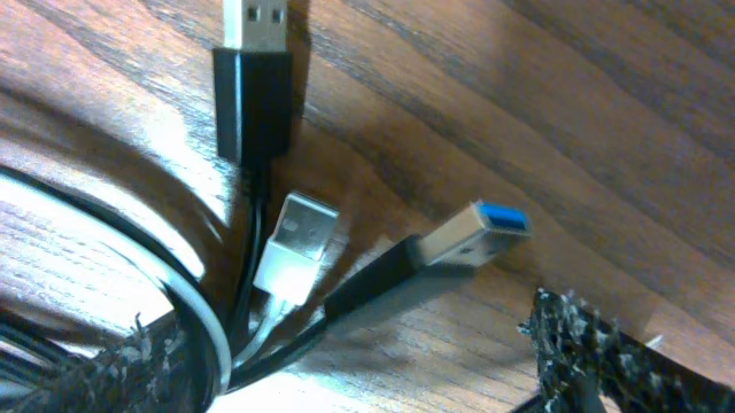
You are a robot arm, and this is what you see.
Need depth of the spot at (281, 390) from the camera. approx. 10.3 centimeters
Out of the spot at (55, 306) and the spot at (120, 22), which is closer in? the spot at (120, 22)
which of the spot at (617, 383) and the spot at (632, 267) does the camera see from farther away the spot at (632, 267)
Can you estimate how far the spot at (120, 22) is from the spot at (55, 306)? approx. 7.4 centimeters
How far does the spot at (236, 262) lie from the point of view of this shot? approx. 9.2 centimeters
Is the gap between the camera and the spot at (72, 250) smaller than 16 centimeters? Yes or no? yes
